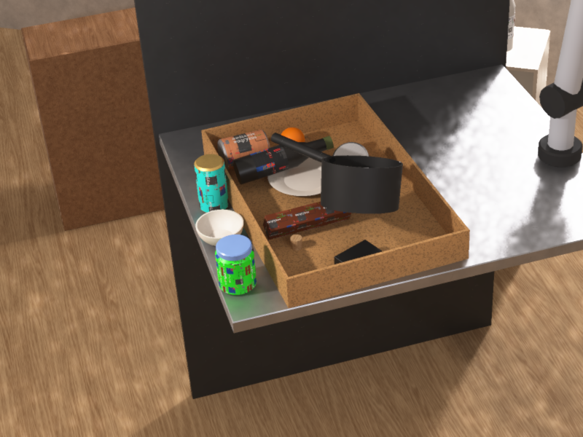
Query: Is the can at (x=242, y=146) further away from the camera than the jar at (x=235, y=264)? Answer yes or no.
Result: Yes
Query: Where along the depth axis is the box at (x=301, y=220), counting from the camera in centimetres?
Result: 260 centimeters
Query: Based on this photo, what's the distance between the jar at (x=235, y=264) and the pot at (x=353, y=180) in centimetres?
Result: 29 centimeters
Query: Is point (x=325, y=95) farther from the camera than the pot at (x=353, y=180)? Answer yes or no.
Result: Yes
